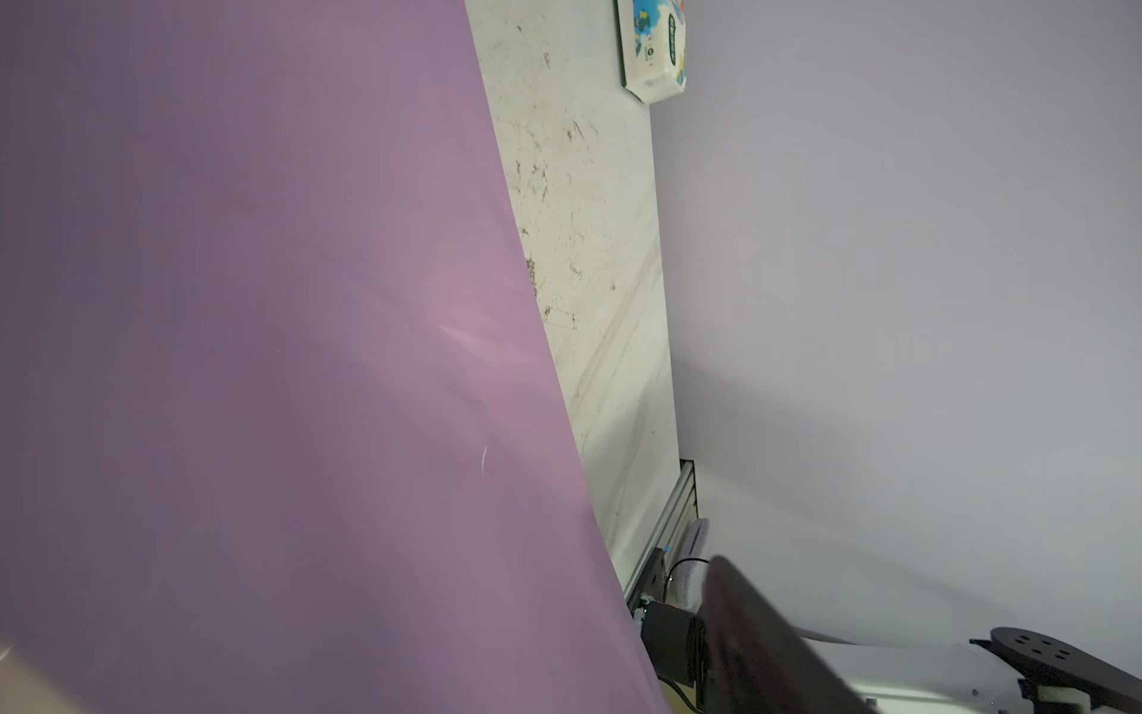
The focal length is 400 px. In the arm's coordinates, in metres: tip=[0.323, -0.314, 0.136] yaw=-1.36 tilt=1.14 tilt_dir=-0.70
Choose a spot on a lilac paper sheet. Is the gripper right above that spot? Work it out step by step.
Lilac paper sheet: pixel (204, 581)
Where the gripper would land: (286, 516)
Gap right in the picture ≈ -0.024 m
Gap up in the picture ≈ -0.014 m
Picture right, in the arm's axes = (cos(yaw), sin(yaw)) = (cos(-1.36), sin(-1.36)) = (0.209, -0.978)
Picture up, in the arm's axes = (-sin(yaw), cos(yaw)) = (0.978, 0.209)
Move = gap right * picture right + gap up * picture up = -0.024 * (0.209, -0.978) + (-0.014) * (0.978, 0.209) = (-0.019, 0.021) m
Goal = tip + move = (0.323, -0.314) + (-0.019, 0.021) = (0.304, -0.293) m
Distance to move = sqrt((-0.019)^2 + 0.021^2) = 0.028 m
Lined up (within 0.02 m)? 0.028 >= 0.02, so no
